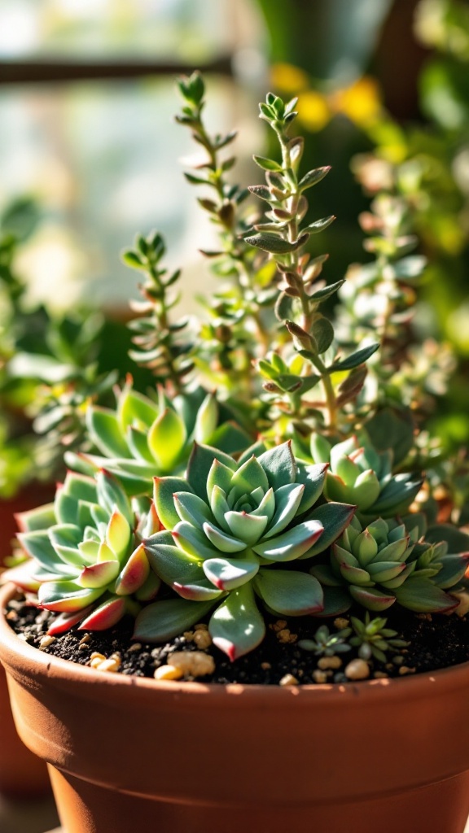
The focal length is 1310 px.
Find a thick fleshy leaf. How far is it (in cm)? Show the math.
Pixel: (168, 619)
Opposite edges: (133, 630), (212, 604)
Apparent span = √((212 − 133)² + (630 − 604)²) = 83 px
Real span ≈ 3.6 cm
Depth = focal length × real span ÷ apparent span = 1310 × 3.6 ÷ 83 = 56.8 cm
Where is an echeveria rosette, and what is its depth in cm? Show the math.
Pixel: (238, 544)
Opposite edges: (161, 640), (300, 464)
Apparent span = √((300 − 161)² + (640 − 464)²) = 224 px
Real span ≈ 9.6 cm
Depth = focal length × real span ÷ apparent span = 1310 × 9.6 ÷ 224 = 56.1 cm
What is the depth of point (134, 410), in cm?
65.3
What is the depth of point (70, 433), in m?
0.720
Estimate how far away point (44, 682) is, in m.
0.545
